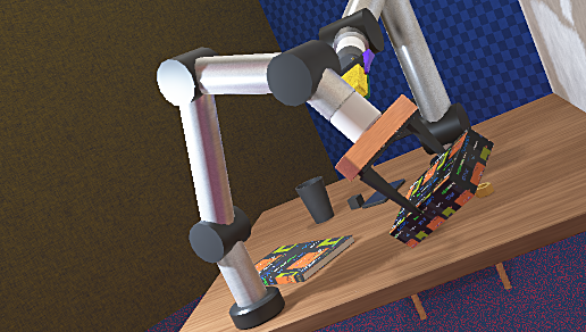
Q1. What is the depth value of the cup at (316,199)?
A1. From the lens, the cup at (316,199) is about 1.70 m away.

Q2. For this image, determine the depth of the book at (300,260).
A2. Seen from the camera, the book at (300,260) lies at a depth of 1.43 m.

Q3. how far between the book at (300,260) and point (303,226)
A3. In the real scene, the book at (300,260) and point (303,226) are separated by 0.34 m, point to point.

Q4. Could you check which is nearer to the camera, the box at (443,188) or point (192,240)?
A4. Measured from the camera, the closer of the box at (443,188) and point (192,240) is the box at (443,188).

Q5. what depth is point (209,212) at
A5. Seen from the camera, point (209,212) lies at a depth of 1.19 m.

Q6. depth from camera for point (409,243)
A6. From the viewpoint of this photo, point (409,243) is 1.02 m away.

